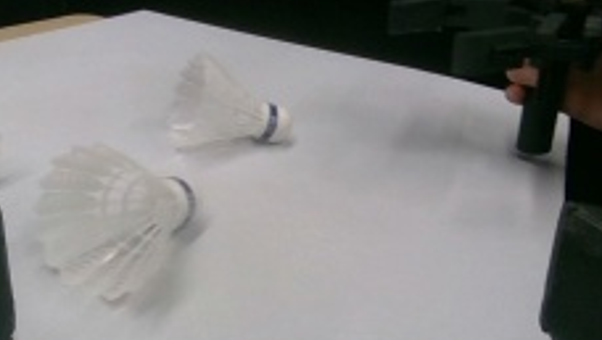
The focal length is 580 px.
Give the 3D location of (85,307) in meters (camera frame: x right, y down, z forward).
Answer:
(-0.088, 0.056, 0.224)

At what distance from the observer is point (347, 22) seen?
0.79 m

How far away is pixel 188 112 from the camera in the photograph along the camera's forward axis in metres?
0.38

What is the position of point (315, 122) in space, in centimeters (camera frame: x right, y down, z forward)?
(0.9, -3.7, 45.3)

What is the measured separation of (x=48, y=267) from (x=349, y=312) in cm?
13.5

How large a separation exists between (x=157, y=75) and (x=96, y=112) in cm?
10.4

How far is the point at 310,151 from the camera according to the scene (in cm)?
40.4

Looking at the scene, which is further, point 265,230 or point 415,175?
point 415,175

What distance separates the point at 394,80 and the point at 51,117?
0.34 metres

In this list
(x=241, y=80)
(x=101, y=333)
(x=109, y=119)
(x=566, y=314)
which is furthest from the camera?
(x=241, y=80)

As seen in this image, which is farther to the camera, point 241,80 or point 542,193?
point 241,80

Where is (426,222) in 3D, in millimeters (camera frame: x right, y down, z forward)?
(70, 31, 341)

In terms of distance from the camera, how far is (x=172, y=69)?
0.51 metres

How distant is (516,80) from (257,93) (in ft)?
0.65

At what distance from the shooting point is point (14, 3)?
1.11 m

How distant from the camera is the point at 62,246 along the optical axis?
0.25 metres

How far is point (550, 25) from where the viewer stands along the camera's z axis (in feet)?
1.17

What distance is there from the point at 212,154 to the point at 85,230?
0.13 m

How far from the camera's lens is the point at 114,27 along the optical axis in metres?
0.60

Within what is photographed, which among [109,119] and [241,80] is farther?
[241,80]

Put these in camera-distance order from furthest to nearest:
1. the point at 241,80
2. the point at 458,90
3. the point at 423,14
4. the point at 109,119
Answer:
the point at 458,90 > the point at 241,80 > the point at 423,14 > the point at 109,119

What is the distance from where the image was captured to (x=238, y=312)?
0.24 metres

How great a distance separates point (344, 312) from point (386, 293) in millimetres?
29
